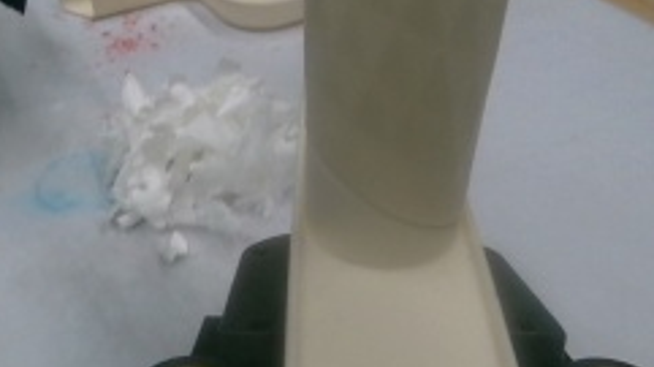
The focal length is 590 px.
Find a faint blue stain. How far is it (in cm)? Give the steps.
Position in the image: (69, 180)
Edges: (35, 185), (100, 181)
Apparent span = √((100 − 35)² + (185 − 181)²) = 65 px
Actual span ≈ 3.1 cm
Depth = focal length × actual span / apparent span = 590 × 3.1 / 65 = 28.1 cm
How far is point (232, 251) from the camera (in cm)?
25.7
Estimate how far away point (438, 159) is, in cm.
8.4
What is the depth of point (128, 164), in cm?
29.0
